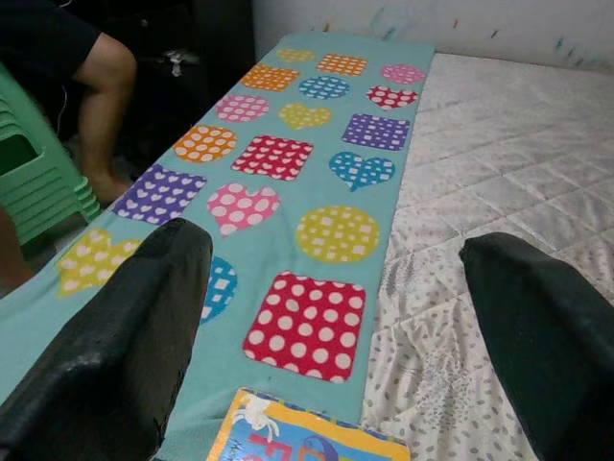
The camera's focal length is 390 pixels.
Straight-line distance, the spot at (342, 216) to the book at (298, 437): 0.360 metres.
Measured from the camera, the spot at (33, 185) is 0.995 metres away.
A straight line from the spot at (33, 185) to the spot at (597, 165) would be 1.307 metres long.
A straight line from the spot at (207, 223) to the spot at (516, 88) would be 0.932 metres long.
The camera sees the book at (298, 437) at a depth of 0.397 metres.
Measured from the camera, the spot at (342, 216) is 0.665 metres away.
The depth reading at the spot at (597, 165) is 0.798 metres.
